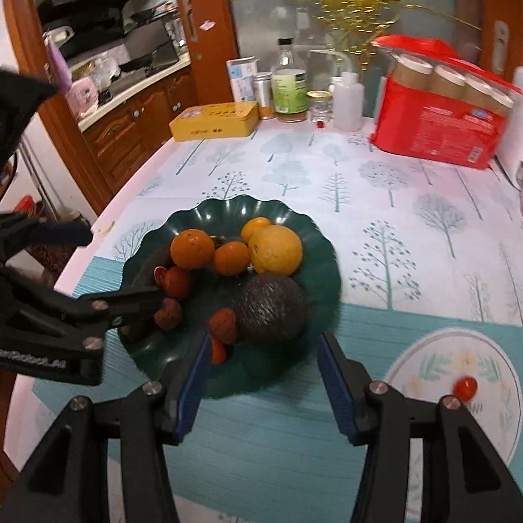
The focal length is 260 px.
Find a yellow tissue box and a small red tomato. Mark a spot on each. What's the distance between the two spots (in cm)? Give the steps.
Yellow tissue box: pixel (224, 118), depth ≈ 45.2 cm
Small red tomato: pixel (177, 283), depth ≈ 25.3 cm
Gap across the image ≈ 31.6 cm
Depth gap = 45.2 − 25.3 = 19.9 cm
Total distance = √(gap across the image² + depth gap²) = √(31.6² + 19.9²) = 37.3 cm
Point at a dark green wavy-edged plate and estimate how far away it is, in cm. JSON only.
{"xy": [254, 367], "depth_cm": 21.3}
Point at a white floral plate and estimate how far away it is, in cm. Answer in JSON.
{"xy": [450, 354], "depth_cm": 20.4}
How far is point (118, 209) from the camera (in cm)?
39.2
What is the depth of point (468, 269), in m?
0.255
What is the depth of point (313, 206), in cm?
33.7
